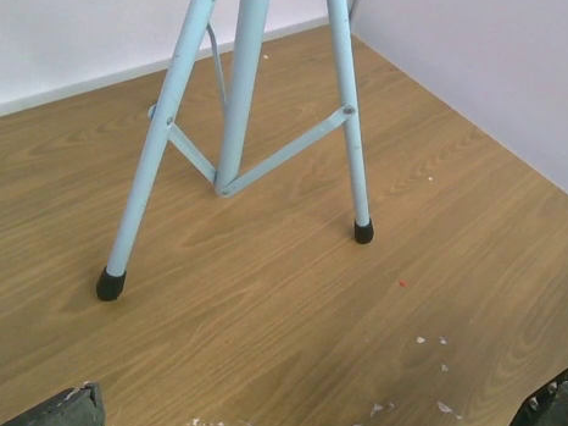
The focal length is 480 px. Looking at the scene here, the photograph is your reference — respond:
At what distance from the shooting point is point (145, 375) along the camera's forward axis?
1.156 feet

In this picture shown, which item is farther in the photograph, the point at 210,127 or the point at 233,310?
the point at 210,127

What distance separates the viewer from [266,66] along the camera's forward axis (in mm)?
652

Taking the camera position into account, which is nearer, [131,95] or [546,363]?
[546,363]

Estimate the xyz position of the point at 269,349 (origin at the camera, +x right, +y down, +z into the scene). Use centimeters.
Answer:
(-1.1, 11.1, 38.4)

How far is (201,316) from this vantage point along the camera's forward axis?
1.288ft

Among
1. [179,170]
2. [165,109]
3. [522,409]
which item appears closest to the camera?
[522,409]

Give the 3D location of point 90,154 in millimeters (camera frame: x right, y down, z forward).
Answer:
(-188, -56, 485)

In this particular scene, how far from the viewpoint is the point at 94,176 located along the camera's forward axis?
1.534 feet

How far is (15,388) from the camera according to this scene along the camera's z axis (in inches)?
13.01

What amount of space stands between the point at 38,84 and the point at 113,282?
0.283 metres

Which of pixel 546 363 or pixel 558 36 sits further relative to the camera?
pixel 558 36

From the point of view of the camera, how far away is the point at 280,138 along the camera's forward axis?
1.835 feet

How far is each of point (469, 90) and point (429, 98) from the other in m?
0.073

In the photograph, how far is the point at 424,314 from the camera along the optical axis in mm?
436

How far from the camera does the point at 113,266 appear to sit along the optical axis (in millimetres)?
367

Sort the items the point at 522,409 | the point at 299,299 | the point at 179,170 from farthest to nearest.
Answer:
1. the point at 179,170
2. the point at 299,299
3. the point at 522,409

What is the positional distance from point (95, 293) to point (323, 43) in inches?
19.92

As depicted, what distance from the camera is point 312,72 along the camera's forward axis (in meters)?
0.665

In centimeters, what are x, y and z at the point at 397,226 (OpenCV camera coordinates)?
(12.2, 1.5, 50.4)

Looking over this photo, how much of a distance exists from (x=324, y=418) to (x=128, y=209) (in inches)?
8.33

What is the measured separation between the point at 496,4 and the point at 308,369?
0.544 meters

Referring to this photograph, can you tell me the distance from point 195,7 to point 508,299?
39.3 centimetres
